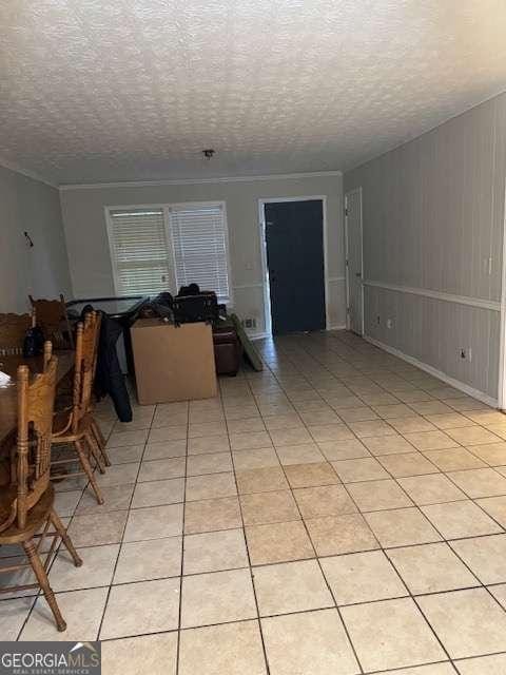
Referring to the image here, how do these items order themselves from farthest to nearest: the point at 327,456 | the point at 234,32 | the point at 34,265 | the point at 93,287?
the point at 93,287 > the point at 34,265 > the point at 327,456 > the point at 234,32

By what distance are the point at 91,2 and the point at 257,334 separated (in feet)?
17.7

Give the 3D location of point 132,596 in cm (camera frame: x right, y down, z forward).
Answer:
(-50, 107, 186)

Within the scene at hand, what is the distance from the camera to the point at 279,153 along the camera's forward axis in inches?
197

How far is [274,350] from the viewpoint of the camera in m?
6.11

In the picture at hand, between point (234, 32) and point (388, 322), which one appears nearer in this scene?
point (234, 32)

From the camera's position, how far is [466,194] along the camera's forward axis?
3.73 meters

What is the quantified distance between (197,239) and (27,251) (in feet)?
8.22

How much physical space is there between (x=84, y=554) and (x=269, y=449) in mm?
1369

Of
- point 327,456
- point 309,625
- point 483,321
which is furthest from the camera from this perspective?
point 483,321

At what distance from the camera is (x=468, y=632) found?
5.24ft

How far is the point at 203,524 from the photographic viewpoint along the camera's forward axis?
233 cm

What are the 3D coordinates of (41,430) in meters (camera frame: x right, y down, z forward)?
(-0.79, 0.35, 1.69)

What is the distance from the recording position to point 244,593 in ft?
6.05

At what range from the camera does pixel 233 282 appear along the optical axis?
269 inches

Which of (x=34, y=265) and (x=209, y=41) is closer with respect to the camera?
(x=209, y=41)

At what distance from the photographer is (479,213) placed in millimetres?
3586

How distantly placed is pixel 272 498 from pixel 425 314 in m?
2.88

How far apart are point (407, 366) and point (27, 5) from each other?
4335mm

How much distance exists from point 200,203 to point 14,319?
3787mm

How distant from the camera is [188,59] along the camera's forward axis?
7.90 feet

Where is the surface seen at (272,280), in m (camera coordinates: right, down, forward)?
(0.30, -0.88, 6.88)
